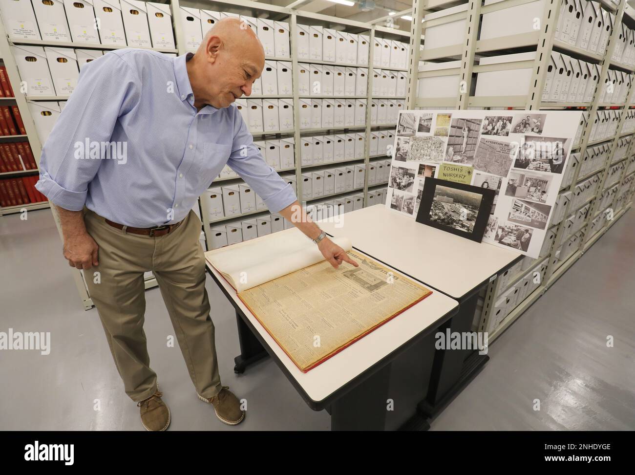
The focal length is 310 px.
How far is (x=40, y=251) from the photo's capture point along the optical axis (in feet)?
10.4

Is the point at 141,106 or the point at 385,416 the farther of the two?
the point at 385,416

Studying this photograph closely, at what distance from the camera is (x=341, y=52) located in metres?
2.89

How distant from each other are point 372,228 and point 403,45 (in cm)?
283

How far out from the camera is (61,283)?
2.57m

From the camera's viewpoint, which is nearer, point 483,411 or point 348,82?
point 483,411

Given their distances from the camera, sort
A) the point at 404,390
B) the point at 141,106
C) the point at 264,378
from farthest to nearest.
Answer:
the point at 264,378 → the point at 404,390 → the point at 141,106

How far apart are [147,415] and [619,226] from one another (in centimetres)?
496

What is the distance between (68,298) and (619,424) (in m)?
3.41

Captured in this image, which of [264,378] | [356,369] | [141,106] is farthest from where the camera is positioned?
[264,378]

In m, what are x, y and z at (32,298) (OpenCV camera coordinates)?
(-2.17, 0.47, 2.38)

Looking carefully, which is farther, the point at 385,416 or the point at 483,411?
the point at 483,411

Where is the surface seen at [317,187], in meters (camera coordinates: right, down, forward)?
(0.00, -0.50, 3.16)

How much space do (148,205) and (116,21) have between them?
5.52 ft

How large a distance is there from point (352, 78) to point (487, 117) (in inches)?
81.0

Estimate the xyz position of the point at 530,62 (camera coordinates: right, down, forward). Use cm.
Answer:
(88, -73, 129)

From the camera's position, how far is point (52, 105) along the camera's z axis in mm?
1851

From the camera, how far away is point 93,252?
3.36ft

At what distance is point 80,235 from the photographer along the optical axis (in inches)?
39.1

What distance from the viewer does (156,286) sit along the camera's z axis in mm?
2510

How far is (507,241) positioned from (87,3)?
8.48 feet

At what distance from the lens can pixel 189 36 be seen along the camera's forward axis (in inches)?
85.2

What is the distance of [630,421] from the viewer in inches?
56.1
